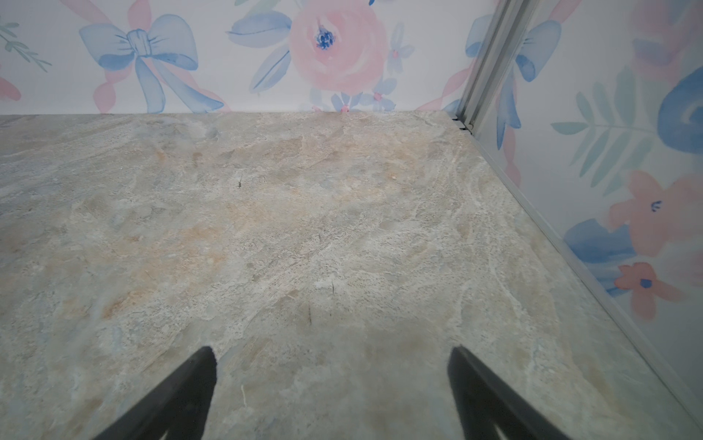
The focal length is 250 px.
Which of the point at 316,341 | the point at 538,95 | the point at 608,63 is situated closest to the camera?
the point at 316,341

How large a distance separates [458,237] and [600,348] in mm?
117

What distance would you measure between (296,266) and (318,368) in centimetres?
7.5

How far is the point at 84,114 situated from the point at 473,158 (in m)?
0.556

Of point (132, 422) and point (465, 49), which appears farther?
point (465, 49)

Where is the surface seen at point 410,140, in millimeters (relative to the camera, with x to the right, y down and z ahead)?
(97, -103, 344)

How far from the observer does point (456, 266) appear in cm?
21.2

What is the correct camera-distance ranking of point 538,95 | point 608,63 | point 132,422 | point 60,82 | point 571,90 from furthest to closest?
point 60,82
point 538,95
point 571,90
point 608,63
point 132,422

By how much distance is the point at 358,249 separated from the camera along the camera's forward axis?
0.221 meters

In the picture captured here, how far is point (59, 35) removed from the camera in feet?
1.034

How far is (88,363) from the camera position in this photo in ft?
0.521

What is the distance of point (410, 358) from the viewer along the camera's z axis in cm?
16.6

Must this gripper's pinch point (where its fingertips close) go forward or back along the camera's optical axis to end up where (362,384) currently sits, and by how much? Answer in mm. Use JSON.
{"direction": "forward", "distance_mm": 60}

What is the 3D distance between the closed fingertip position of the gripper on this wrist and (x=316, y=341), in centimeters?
8.3

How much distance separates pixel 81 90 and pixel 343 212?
1.397 ft

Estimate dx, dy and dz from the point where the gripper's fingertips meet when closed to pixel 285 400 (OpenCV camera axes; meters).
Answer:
(-0.034, 0.051, 0.054)

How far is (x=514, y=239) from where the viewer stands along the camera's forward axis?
235mm

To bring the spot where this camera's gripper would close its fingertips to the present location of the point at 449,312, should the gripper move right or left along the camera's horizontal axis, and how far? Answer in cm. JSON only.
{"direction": "right", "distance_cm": 8.1}

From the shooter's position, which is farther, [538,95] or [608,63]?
[538,95]

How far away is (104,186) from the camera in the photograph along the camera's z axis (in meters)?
0.263

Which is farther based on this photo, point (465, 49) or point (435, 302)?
point (465, 49)

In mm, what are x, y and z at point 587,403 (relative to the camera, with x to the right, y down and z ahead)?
(154, 106, 152)

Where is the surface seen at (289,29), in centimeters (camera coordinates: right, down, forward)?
(-7.0, -24.3, 33.7)

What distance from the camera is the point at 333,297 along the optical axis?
192 mm

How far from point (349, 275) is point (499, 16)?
391mm

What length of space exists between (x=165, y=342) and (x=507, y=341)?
0.238 meters

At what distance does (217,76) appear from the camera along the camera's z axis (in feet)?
1.196
